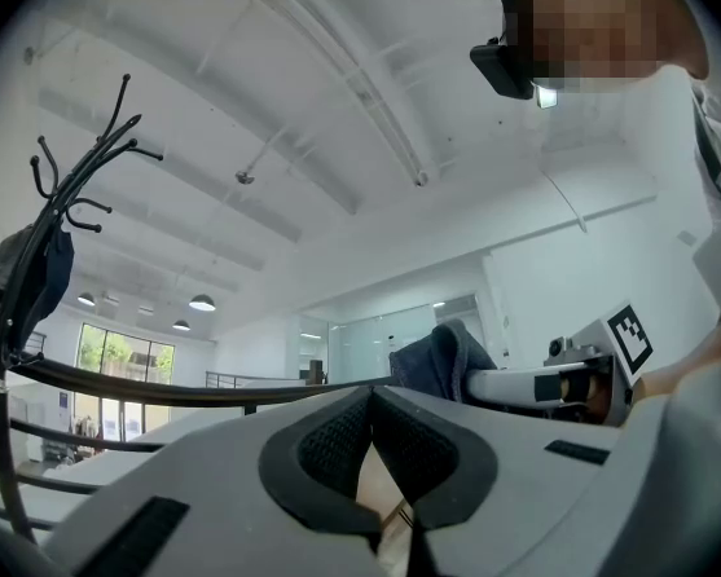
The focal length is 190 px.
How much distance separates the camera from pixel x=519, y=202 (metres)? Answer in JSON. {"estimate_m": 2.19}
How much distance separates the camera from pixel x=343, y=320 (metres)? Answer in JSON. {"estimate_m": 6.03}
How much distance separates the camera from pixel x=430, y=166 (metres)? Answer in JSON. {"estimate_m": 2.83}
